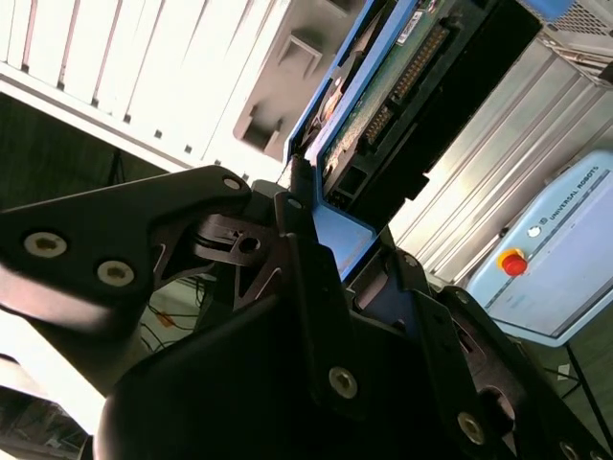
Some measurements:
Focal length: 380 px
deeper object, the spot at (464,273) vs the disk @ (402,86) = spot at (464,273)
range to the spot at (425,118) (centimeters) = 11.8
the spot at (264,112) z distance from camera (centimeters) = 44.7
